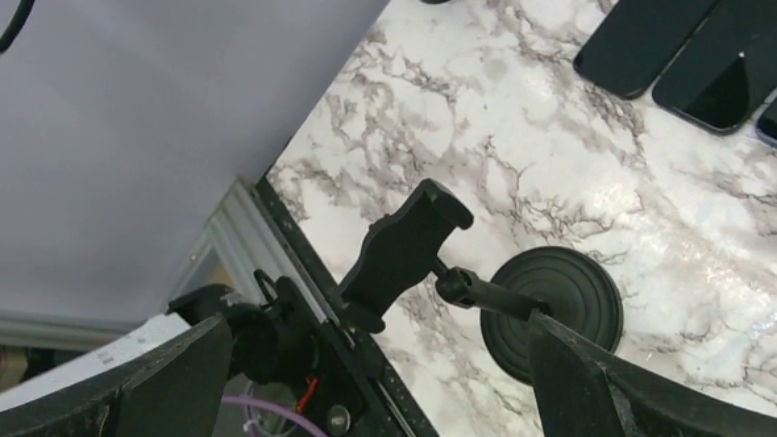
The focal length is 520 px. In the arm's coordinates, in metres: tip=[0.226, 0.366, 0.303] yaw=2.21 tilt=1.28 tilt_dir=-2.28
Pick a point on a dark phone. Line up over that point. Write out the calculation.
Dark phone: pixel (759, 32)
Where the gripper would land: (627, 389)
Offset right in the picture ≈ 0.128 m
Offset up in the picture ≈ 0.235 m
Picture right, in the arm's axes = (cos(yaw), sin(yaw)) = (cos(2.21), sin(2.21)) = (-0.597, 0.803)
Picture up, in the arm's axes = (-sin(yaw), cos(yaw)) = (-0.803, -0.597)
Move = offset right · picture right + offset up · picture up = 0.128 · (-0.597, 0.803) + 0.235 · (-0.803, -0.597) = (-0.265, -0.038) m
Goal = tip + move = (0.226, 0.366) + (-0.265, -0.038) = (-0.039, 0.328) m
Length of the move = √((-0.265)² + (-0.038)²) = 0.268 m
Lined up already (within 0.02 m)? 0.268 ≥ 0.02, so no
